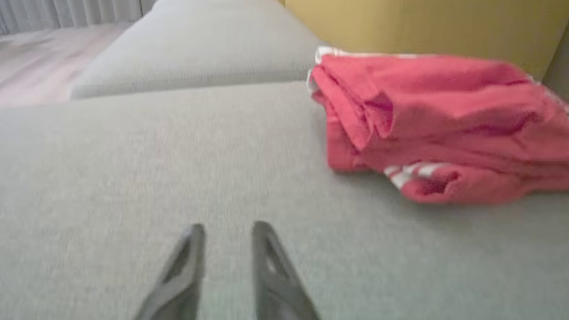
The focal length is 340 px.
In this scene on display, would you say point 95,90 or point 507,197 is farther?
point 95,90

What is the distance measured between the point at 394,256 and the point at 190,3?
1317mm

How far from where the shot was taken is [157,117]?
0.34 m

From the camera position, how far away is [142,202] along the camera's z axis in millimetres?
223

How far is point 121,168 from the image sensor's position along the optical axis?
0.842ft

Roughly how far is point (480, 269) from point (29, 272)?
257 mm

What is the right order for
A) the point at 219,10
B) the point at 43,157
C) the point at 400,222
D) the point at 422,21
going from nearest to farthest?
the point at 400,222 < the point at 43,157 < the point at 422,21 < the point at 219,10

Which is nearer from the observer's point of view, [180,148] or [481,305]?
[481,305]

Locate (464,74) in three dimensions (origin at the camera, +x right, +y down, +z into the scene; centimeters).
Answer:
(13.0, -6.1, 28.3)

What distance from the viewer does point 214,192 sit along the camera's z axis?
0.775 feet

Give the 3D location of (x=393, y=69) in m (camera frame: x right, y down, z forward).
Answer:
(0.083, -0.069, 0.295)

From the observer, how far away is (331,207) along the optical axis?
0.23 m

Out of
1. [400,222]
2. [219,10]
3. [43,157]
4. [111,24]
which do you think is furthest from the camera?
[111,24]

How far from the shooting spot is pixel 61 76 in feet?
6.20

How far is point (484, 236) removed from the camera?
0.22 metres

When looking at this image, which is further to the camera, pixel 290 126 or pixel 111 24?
pixel 111 24

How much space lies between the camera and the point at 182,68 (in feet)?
2.16

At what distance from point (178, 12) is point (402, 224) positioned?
111.0 cm

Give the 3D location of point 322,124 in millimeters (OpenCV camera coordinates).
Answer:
(34, -32, 333)

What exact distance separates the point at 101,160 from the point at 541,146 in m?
0.30

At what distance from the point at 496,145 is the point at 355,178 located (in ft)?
0.27

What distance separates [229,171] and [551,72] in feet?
2.24

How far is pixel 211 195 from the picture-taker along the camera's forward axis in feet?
0.77
